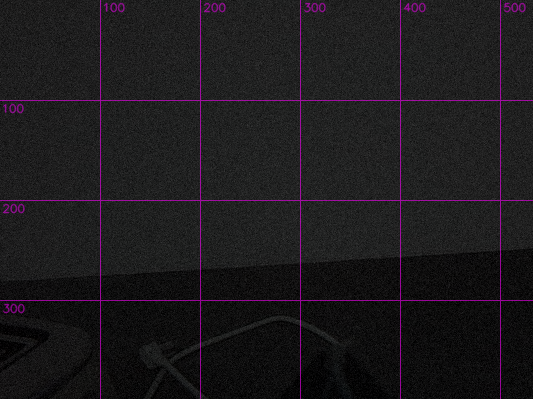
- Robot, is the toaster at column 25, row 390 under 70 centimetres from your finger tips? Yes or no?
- Yes.
